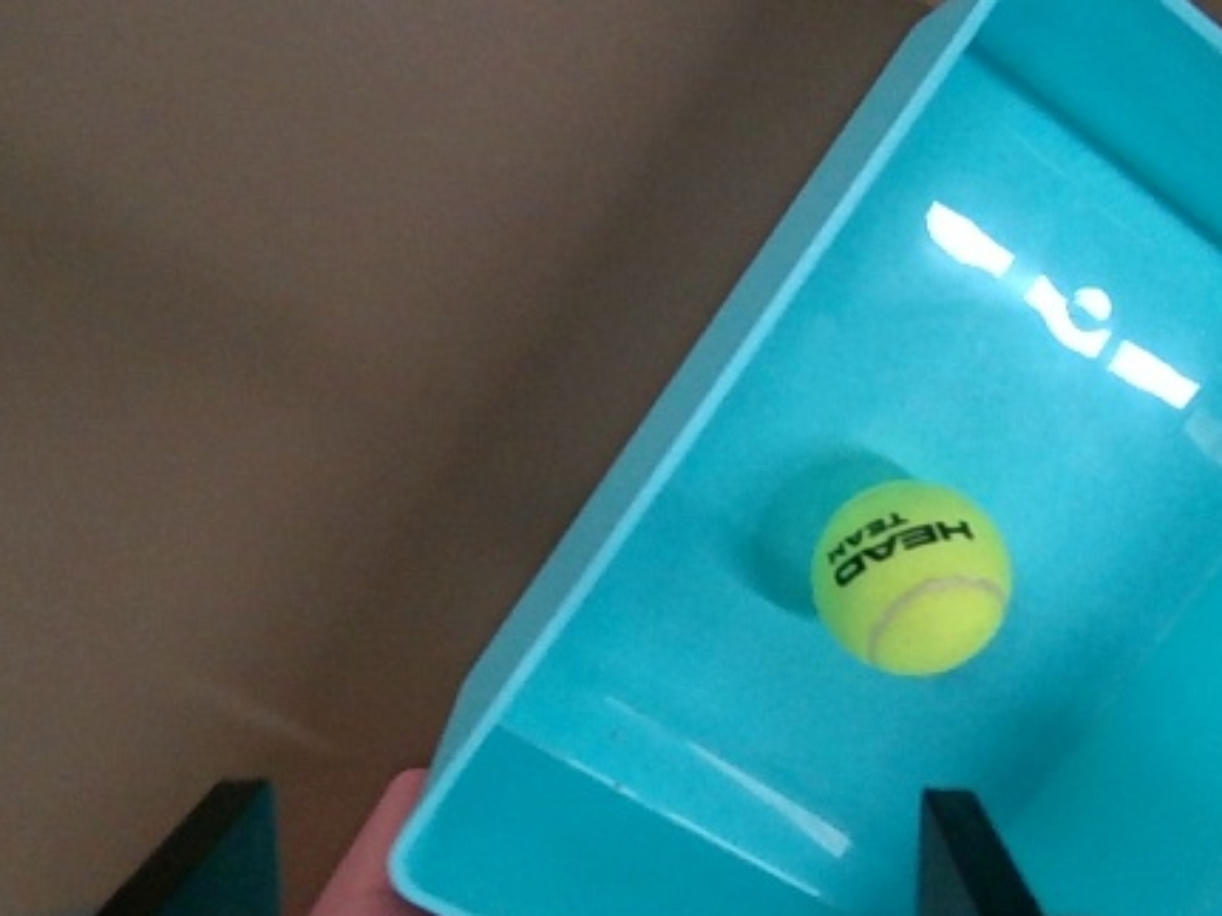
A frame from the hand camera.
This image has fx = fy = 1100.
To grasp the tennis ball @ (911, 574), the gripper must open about 0.063 metres.
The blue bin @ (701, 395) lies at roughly 0.296 metres from the camera.
